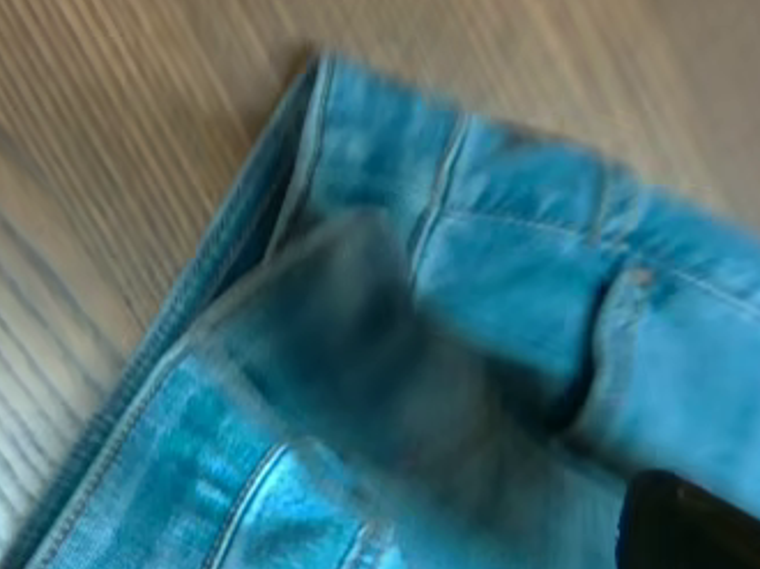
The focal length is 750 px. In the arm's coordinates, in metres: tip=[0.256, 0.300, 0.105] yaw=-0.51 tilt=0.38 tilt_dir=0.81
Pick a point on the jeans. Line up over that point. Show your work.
Jeans: pixel (466, 332)
Where the gripper would land: (228, 320)
Error right in the picture ≈ 0.067 m
Error up in the picture ≈ -0.005 m
Picture right, in the arm's axes = (cos(yaw), sin(yaw)) = (cos(-0.51), sin(-0.51)) = (0.873, -0.488)
Picture up, in the arm's axes = (-sin(yaw), cos(yaw)) = (0.488, 0.873)
Move = error right × picture right + error up × picture up = 0.067 × (0.873, -0.488) + (-0.005) × (0.488, 0.873) = (0.056, -0.037) m
Target = tip + move = (0.256, 0.300) + (0.056, -0.037) = (0.312, 0.263) m
Length of the move = √(0.056² + (-0.037)²) = 0.067 m
Lined up before moving (within 0.02 m)? 0.067 ≥ 0.02, so no
